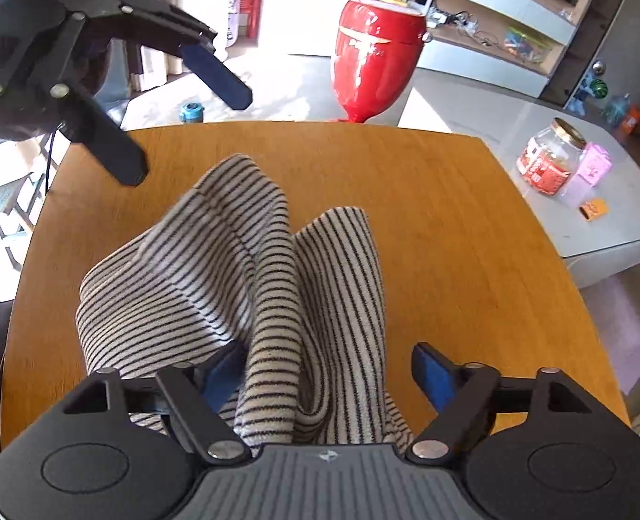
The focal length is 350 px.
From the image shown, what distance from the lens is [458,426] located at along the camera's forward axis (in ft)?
0.200

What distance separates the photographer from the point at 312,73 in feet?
5.071

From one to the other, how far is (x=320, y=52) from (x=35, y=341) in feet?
6.371

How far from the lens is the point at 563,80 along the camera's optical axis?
204.3 cm

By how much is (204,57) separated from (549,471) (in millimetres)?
234

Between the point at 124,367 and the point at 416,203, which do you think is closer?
the point at 124,367

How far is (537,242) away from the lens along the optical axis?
0.338 meters

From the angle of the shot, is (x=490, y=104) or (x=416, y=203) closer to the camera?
(x=416, y=203)

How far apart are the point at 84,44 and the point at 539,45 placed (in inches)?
114.12

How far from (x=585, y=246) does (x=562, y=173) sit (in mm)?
155

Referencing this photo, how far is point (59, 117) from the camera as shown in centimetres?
9.1

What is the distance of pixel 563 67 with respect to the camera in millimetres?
1939

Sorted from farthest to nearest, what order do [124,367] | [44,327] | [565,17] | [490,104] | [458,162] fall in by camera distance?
[565,17]
[490,104]
[458,162]
[44,327]
[124,367]

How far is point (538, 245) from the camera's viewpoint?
1.098 feet

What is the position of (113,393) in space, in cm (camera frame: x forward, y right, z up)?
(6.9, -5.1, -3.2)

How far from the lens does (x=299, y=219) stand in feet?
0.967

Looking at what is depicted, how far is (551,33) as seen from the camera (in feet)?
5.477

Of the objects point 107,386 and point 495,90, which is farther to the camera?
point 495,90

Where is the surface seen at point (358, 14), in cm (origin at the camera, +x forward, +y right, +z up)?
(76.8, 10.0, 66.8)

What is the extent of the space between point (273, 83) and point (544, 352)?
1.519m

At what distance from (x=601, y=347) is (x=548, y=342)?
8.8 cm

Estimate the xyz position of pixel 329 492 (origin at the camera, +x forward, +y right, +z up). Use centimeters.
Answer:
(4.4, 0.1, -3.5)

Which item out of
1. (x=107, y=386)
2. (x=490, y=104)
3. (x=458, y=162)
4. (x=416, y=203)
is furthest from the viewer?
(x=490, y=104)
